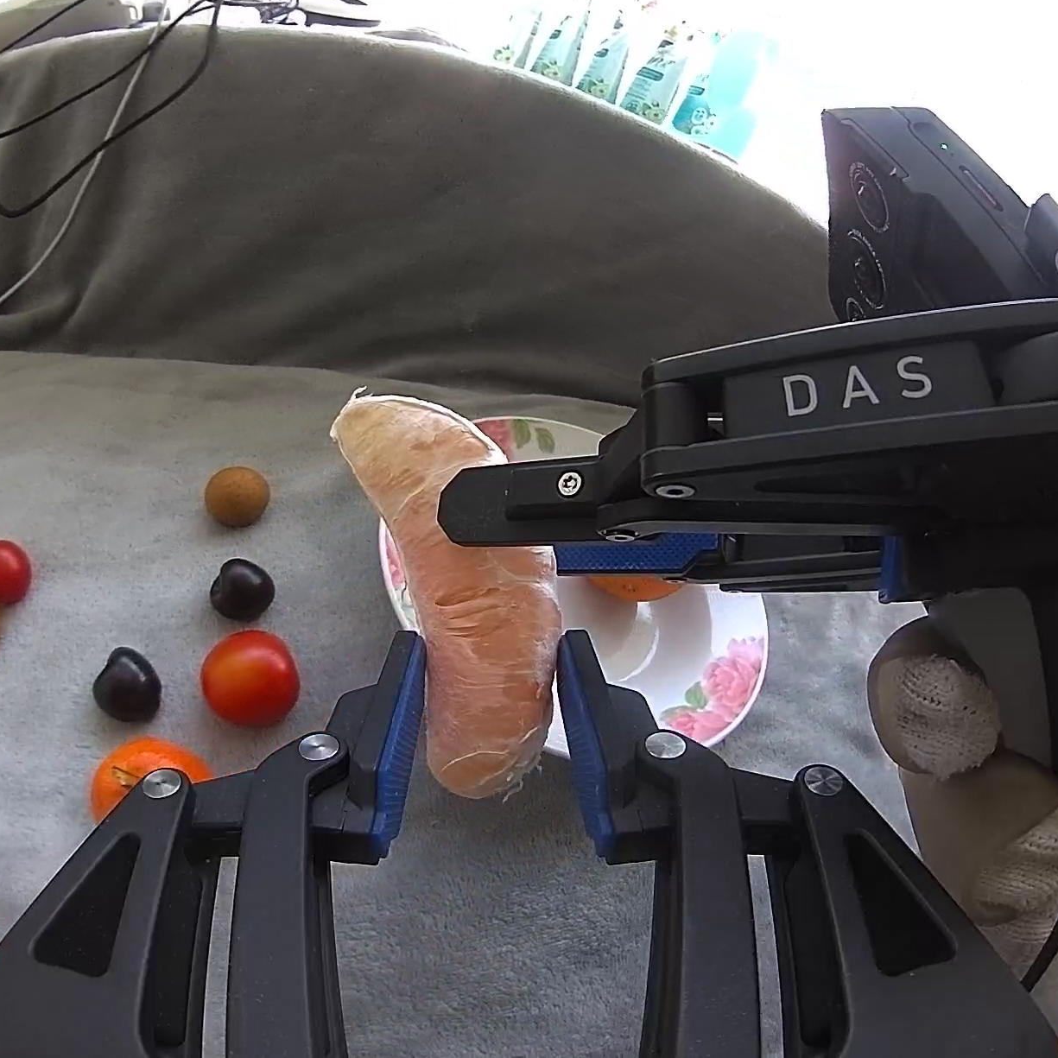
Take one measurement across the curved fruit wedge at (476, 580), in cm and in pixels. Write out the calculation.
Physical span ~ 3.7 cm
Opposite edges: (409, 600), (553, 558)
Apparent span = sqrt((553 - 409)**2 + (600 - 558)**2) = 150 px
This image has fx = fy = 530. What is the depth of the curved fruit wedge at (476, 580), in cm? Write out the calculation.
Depth = focal length * physical span / apparent span = 530 * 3.7 / 150 = 13.1 cm
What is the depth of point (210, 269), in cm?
25.9
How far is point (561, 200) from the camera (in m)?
0.273
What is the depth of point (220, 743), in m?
0.147
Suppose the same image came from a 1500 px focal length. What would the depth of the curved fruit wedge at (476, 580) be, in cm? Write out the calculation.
Depth = focal length * physical span / apparent span = 1500 * 3.7 / 150 = 37.0 cm
